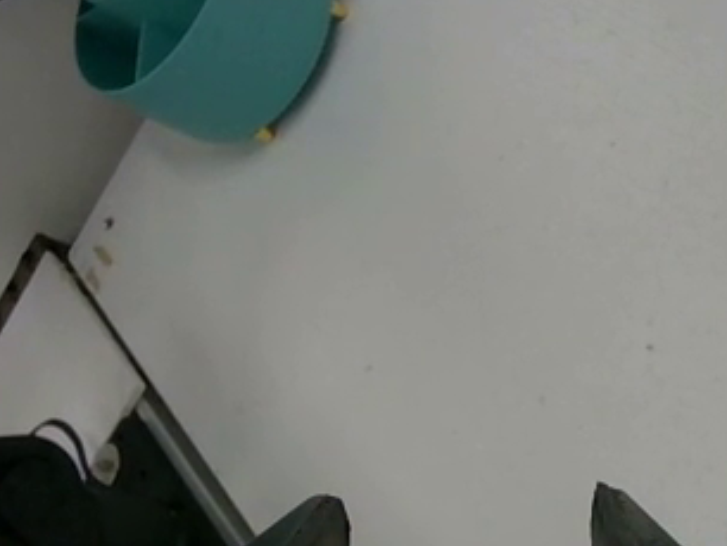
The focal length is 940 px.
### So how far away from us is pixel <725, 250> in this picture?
Maybe 15.0 inches.

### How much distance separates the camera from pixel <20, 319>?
30.4 inches.

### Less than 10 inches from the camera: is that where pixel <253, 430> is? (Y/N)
N.

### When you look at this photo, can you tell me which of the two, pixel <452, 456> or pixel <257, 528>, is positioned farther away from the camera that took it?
Pixel <257, 528> lies farther out.

